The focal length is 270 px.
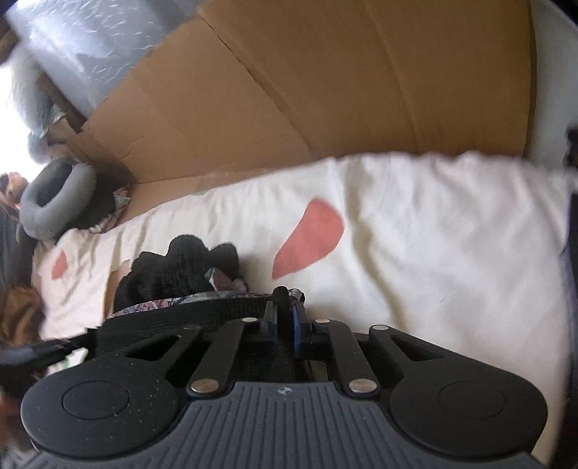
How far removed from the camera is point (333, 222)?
216 mm

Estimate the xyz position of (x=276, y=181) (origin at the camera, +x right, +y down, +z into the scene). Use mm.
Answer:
(-11, -69, 285)

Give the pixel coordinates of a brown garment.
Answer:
(14,317)

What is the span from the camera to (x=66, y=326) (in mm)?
363

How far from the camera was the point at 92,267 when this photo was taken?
1.362ft

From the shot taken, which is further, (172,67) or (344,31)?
(172,67)

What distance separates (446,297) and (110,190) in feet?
2.341

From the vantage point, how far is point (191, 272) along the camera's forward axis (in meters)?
0.181

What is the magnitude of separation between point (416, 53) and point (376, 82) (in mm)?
44

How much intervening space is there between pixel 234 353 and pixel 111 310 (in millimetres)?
332

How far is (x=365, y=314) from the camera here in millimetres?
165

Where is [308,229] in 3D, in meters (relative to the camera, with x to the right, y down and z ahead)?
(0.019, -0.014, 0.230)

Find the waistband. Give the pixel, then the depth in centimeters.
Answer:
(180,267), 18.6 centimeters

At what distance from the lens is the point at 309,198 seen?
246mm

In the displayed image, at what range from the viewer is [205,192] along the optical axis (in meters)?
0.357

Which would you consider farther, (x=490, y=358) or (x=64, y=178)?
(x=64, y=178)

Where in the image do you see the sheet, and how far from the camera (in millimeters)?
[433, 234], 163 millimeters

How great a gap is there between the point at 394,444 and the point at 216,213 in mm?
308

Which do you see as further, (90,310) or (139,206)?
(139,206)

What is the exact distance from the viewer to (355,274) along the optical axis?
184 mm
